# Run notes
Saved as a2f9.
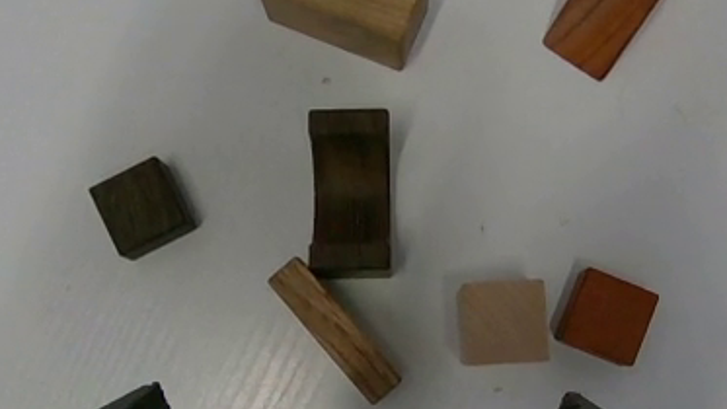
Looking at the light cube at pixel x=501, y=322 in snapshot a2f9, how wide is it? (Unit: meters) 0.032
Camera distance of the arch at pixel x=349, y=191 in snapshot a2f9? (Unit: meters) 0.293
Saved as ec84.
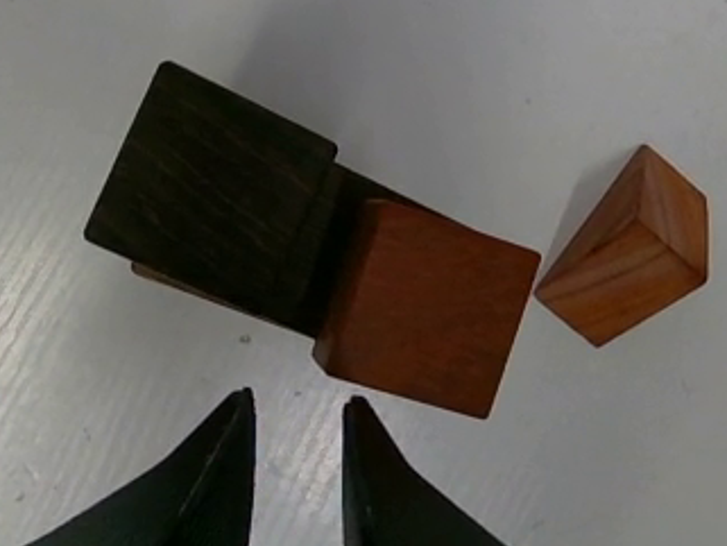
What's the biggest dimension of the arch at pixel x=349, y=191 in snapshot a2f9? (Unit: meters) 0.062
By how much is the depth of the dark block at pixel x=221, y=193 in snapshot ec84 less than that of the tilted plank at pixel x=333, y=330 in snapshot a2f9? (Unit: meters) 0.140
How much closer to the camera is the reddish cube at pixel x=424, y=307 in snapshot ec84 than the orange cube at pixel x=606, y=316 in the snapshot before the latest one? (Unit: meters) 0.147
